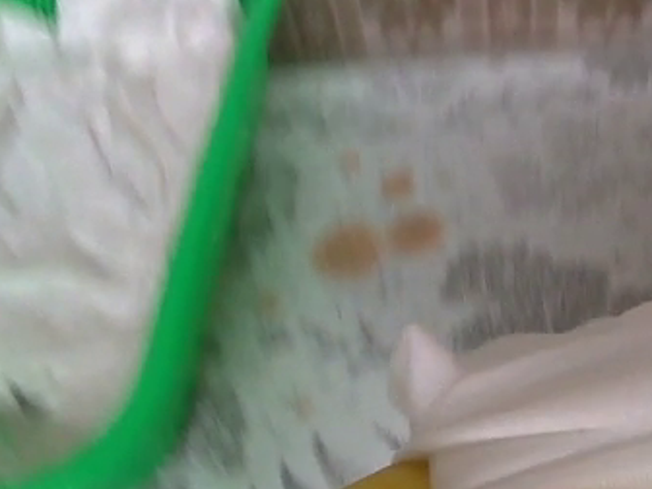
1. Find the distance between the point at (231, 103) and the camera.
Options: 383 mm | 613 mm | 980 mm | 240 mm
383 mm
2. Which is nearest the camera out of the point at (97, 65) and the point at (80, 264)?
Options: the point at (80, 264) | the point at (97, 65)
the point at (80, 264)
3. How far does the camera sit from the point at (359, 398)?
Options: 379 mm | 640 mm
379 mm
